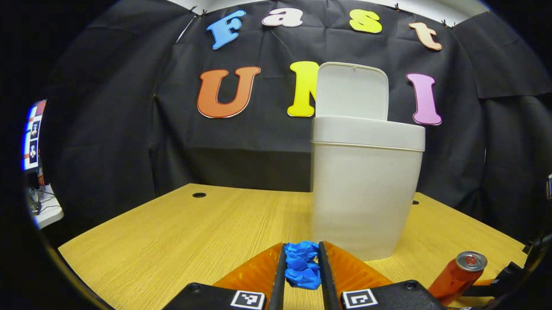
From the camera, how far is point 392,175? Roughly 22.7 cm.
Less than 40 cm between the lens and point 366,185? Yes.
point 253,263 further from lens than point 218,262 No.
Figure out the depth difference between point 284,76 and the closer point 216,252 Roughly 43.4 cm.
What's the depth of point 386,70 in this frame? Roughly 64.3 cm.
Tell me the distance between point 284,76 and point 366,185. Roughly 66.5 cm.
